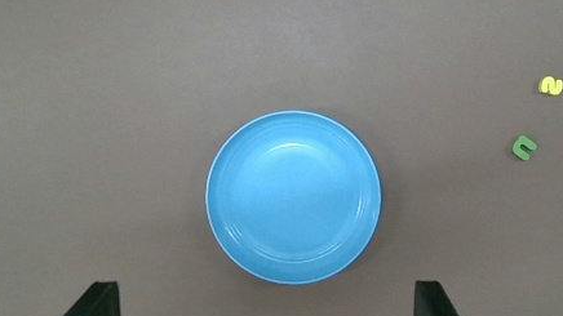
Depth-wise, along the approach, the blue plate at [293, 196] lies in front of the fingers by 16.2 inches.
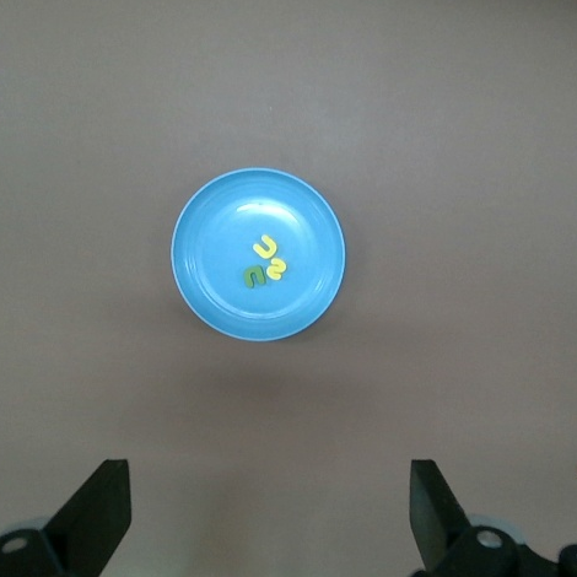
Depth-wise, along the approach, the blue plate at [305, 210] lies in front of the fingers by 15.6 inches.
